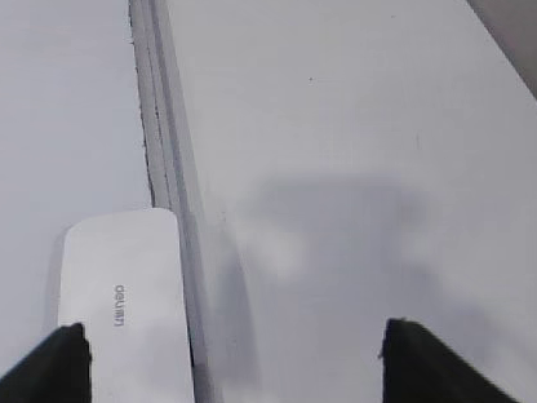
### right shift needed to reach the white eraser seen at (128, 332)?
no

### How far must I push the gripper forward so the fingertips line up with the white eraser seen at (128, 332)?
153 mm from the fingertips.

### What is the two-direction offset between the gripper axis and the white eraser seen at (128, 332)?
It's 47 mm left and 94 mm down.

